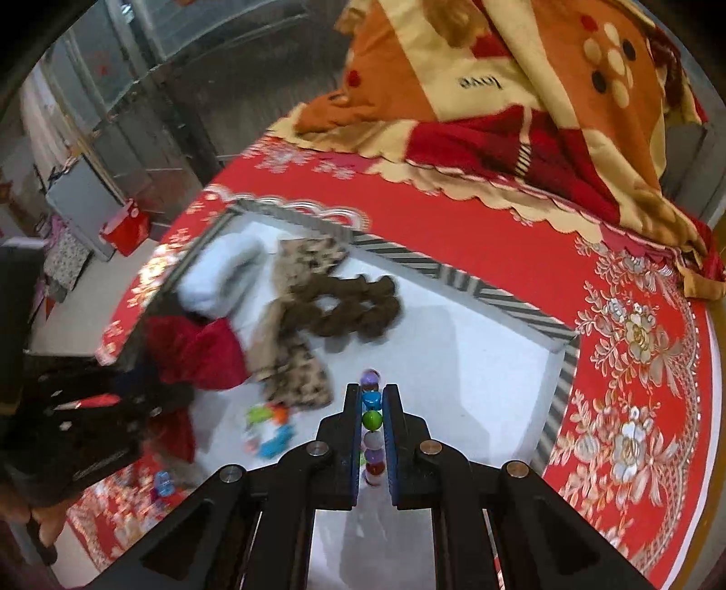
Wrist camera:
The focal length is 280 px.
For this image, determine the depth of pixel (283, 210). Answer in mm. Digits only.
227
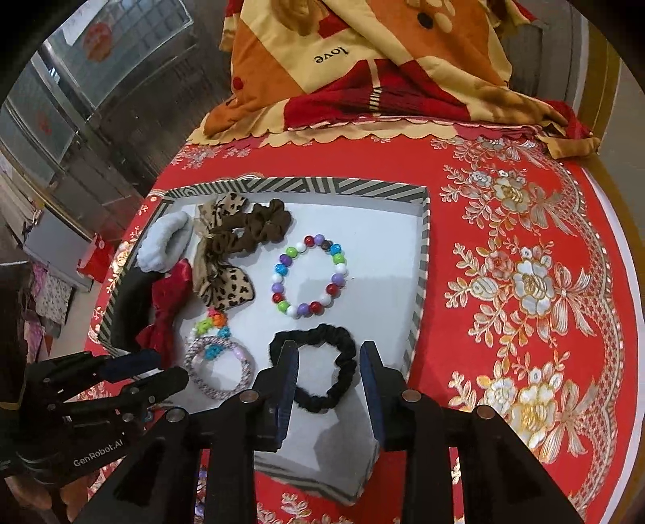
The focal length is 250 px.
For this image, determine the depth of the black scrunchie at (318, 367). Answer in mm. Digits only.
172
